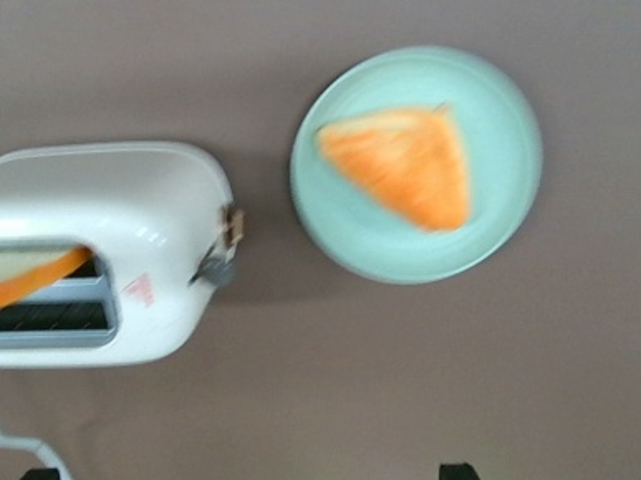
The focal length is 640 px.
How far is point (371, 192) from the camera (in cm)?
52.5
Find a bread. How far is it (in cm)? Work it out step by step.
Location: (401, 156)
Endpoints: (343, 175), (465, 164)
Span in the image = √((465 - 343)² + (175 - 164)²) = 122 px
True span ≈ 10.0 cm
Distance = focal length · true span / span in the image = 640 · 10.0 / 122 = 52.5 cm
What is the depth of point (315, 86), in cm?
53.3
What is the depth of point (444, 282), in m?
0.591
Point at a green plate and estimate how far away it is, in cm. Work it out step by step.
Location: (361, 235)
Endpoints: (302, 221), (529, 108)
Span in the image = √((529 - 302)² + (221 - 108)²) = 254 px
True span ≈ 20.8 cm
Distance = focal length · true span / span in the image = 640 · 20.8 / 254 = 52.4 cm
